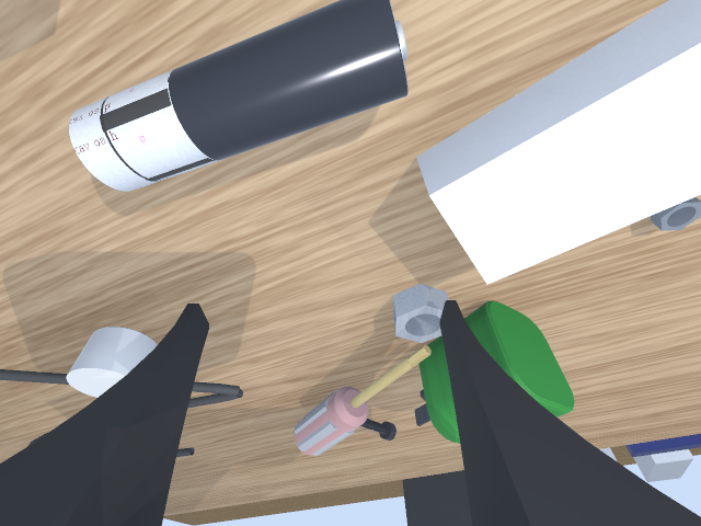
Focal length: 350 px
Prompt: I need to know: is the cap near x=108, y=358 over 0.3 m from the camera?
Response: no

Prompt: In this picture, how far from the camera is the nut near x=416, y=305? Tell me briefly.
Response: The nut near x=416, y=305 appears at a camera distance of 4.6 in.

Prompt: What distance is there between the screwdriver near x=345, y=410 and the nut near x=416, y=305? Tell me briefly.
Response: The straight-line distance between the screwdriver near x=345, y=410 and the nut near x=416, y=305 is 2.8 in.

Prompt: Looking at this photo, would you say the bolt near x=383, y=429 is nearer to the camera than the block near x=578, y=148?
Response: no

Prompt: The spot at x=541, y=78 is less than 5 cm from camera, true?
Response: no

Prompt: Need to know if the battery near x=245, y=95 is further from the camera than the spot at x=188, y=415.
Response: no

